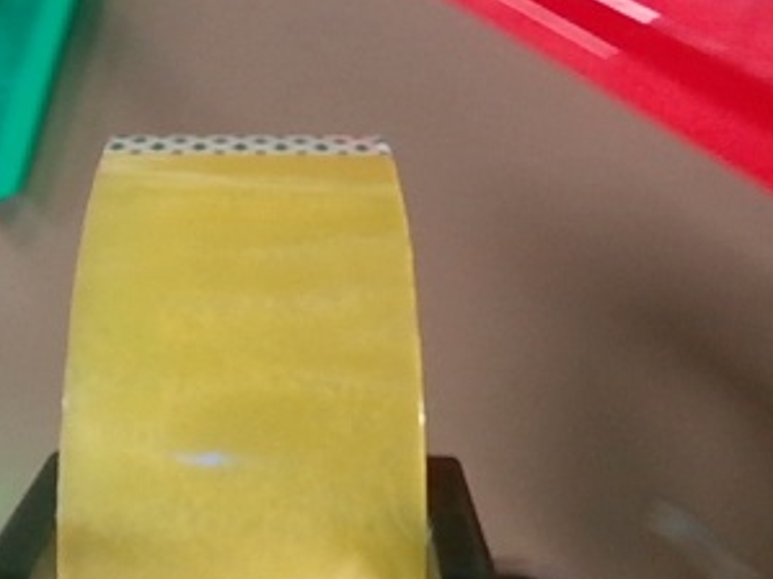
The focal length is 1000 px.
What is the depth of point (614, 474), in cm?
34.0
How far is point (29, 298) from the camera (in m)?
0.72
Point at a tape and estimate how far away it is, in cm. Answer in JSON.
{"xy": [244, 541], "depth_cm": 13.0}
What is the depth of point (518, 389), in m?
0.38
